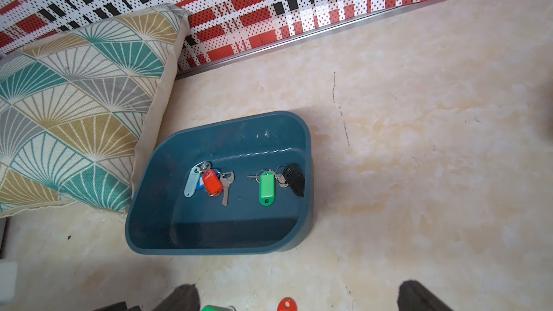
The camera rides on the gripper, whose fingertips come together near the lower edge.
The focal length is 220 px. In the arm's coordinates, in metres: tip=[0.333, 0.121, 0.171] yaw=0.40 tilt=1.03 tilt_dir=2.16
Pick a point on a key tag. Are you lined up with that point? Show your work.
Key tag: pixel (286, 309)
Spot straight below the gripper: (342, 308)
Gap right in the image ≈ -0.061 m
Gap up in the image ≈ -0.001 m
Image right, in the arm's axes = (cos(yaw), sin(yaw)) = (cos(0.40), sin(0.40)) = (0.921, 0.389)
Image up, in the arm's axes = (-sin(yaw), cos(yaw)) = (-0.389, 0.921)
Move = gap right * image right + gap up * image up = -0.061 * (0.921, 0.389) + (-0.001) * (-0.389, 0.921) = (-0.056, -0.025) m
Target = tip + move = (0.333, 0.121) + (-0.056, -0.025) = (0.277, 0.096) m
Length of the move = sqrt((-0.056)^2 + (-0.025)^2) = 0.061 m
Lined up (within 0.02 m)? 0.061 >= 0.02, so no
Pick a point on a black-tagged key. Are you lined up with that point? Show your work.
Black-tagged key: pixel (293, 174)
Spot straight below the gripper: (342, 308)
Gap right in the image ≈ -0.052 m
Gap up in the image ≈ 0.154 m
Image right, in the arm's axes = (cos(yaw), sin(yaw)) = (cos(0.40), sin(0.40)) = (0.921, 0.389)
Image up, in the arm's axes = (-sin(yaw), cos(yaw)) = (-0.389, 0.921)
Move = gap right * image right + gap up * image up = -0.052 * (0.921, 0.389) + 0.154 * (-0.389, 0.921) = (-0.108, 0.122) m
Target = tip + move = (0.333, 0.121) + (-0.108, 0.122) = (0.225, 0.243) m
Length of the move = sqrt((-0.108)^2 + 0.122^2) = 0.163 m
Lined up (within 0.02 m)? 0.163 >= 0.02, so no
